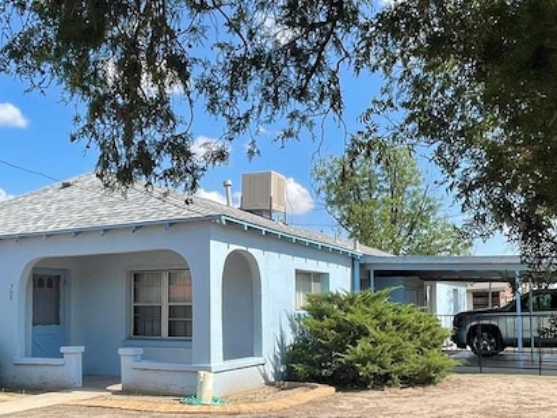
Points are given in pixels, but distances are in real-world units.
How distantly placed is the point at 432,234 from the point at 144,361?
24942 mm

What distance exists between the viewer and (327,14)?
644cm

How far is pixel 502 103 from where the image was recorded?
3.05 m

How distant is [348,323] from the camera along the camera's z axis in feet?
43.9

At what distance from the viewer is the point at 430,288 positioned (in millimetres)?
25088

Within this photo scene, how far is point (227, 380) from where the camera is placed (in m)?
11.9

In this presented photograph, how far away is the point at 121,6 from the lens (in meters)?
5.52

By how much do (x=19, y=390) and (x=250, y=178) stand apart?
7407 mm

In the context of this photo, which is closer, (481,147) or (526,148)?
(526,148)

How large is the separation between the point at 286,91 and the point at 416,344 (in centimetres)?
873

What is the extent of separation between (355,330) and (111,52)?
29.7 feet

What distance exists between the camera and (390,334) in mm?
13630

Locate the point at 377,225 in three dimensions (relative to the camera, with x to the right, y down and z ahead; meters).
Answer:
(4.66, 0.82, 33.37)

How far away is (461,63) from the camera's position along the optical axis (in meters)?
4.15

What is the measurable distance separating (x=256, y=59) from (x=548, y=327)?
381 cm

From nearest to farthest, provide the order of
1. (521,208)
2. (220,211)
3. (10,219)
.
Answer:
(521,208) < (220,211) < (10,219)

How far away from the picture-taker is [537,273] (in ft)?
11.8

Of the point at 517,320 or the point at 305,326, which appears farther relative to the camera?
the point at 517,320

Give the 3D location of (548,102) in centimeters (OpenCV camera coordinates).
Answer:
(104, -41, 281)

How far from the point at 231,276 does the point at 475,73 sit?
11470 millimetres

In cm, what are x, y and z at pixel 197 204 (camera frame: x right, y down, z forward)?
(-160, -9, 1357)

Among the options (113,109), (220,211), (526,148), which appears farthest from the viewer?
(220,211)

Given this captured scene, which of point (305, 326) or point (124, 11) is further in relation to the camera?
point (305, 326)
